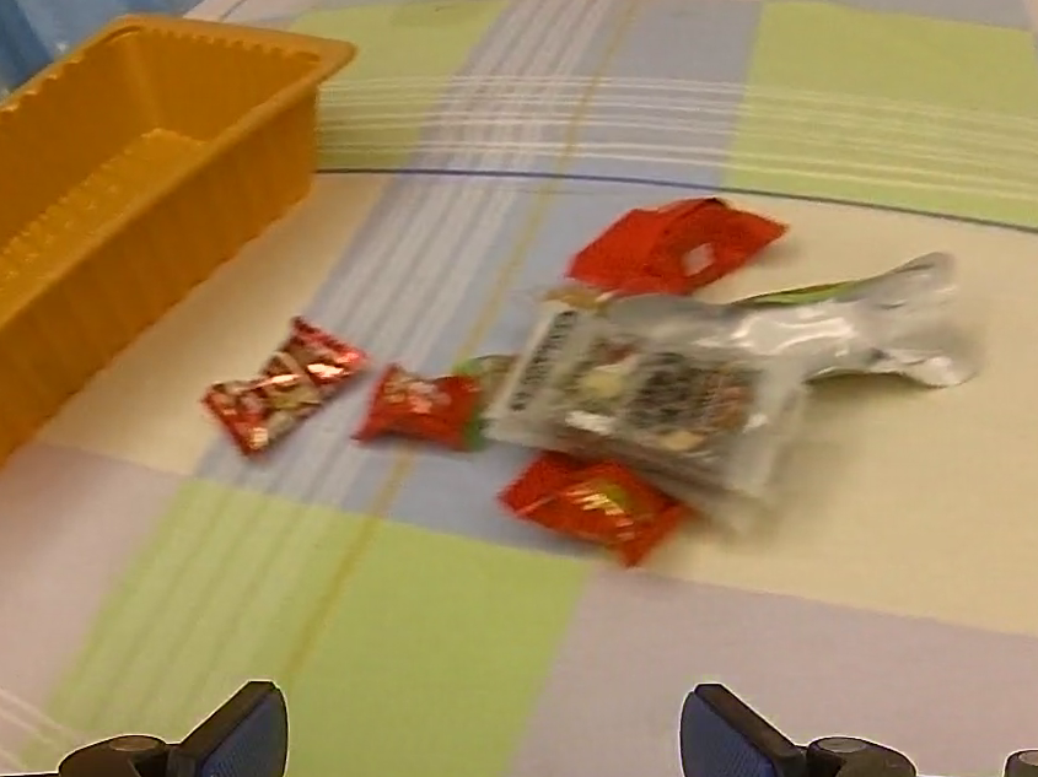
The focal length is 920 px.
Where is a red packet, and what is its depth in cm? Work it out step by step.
Pixel: (606, 503)
Edge pixels: (525, 470), (666, 535)
Size in the image = sqrt((666 - 525)**2 + (535 - 470)**2) = 155 px
Real size ~ 4.5 cm
Depth = focal length * real size / size in the image = 920 * 4.5 / 155 = 26.7 cm
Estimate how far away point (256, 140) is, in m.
0.355
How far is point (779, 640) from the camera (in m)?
0.233
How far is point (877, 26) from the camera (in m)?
0.401
